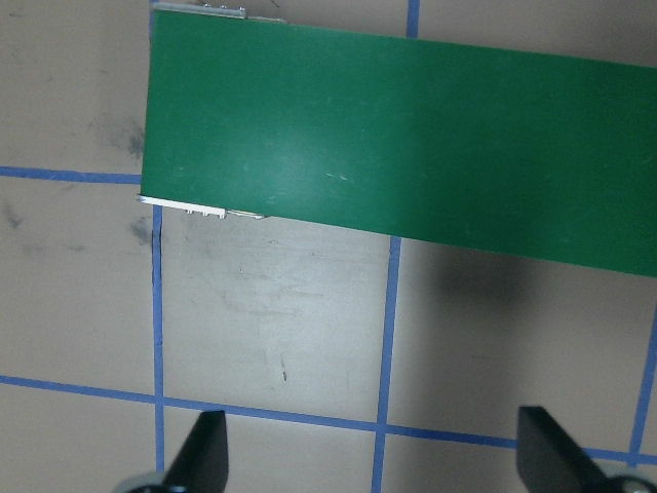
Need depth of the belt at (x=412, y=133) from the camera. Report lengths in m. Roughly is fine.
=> 0.37 m.
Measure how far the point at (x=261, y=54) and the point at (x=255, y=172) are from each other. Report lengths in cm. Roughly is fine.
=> 9 cm.
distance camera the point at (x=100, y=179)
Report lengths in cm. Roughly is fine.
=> 49 cm.
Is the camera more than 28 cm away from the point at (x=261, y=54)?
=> Yes.
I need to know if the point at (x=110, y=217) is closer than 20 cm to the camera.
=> No.
